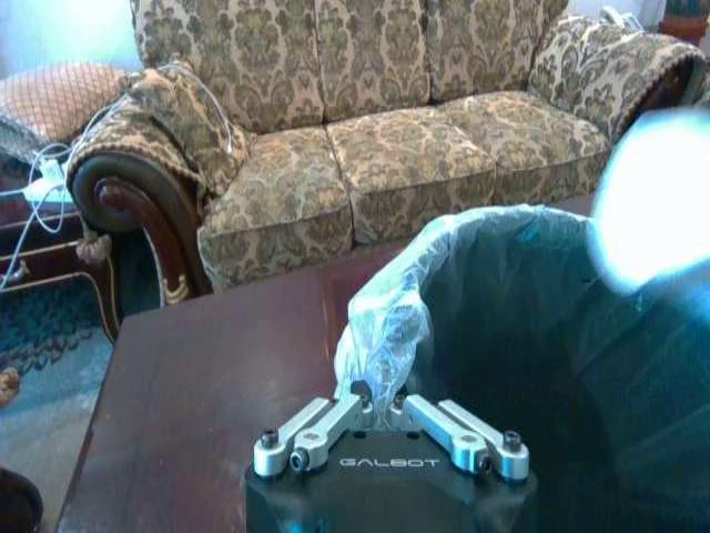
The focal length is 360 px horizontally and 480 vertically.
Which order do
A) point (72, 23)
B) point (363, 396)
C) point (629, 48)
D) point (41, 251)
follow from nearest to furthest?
point (363, 396)
point (41, 251)
point (629, 48)
point (72, 23)

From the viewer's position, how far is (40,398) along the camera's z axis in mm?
1344

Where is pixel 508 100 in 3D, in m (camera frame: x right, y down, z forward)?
(0.717, -0.614, 1.743)

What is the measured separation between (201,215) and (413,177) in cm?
75.1

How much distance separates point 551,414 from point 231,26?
1674 millimetres

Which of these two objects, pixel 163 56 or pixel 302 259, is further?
pixel 163 56

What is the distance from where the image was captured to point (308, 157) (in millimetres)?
1456

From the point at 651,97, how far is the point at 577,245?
1626 millimetres

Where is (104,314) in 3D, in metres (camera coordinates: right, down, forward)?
(-0.986, 0.131, 1.377)

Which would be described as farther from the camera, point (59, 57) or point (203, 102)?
point (59, 57)

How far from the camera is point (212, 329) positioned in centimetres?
78.3

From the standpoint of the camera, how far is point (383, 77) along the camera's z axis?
1.72 metres

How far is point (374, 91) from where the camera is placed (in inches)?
68.03

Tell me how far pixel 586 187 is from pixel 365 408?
161.7 centimetres

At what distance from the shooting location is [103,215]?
113.0cm

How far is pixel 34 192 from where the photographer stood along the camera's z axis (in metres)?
1.20

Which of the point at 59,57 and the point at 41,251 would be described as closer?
the point at 41,251

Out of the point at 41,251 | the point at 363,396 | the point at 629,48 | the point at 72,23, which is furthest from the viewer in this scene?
the point at 72,23

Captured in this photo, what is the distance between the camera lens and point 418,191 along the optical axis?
1.29 meters

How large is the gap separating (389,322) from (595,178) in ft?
5.29

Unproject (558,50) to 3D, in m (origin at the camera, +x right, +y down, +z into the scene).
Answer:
(0.956, -0.792, 1.733)

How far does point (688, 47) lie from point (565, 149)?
51.6cm

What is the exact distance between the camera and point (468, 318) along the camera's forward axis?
0.822 ft
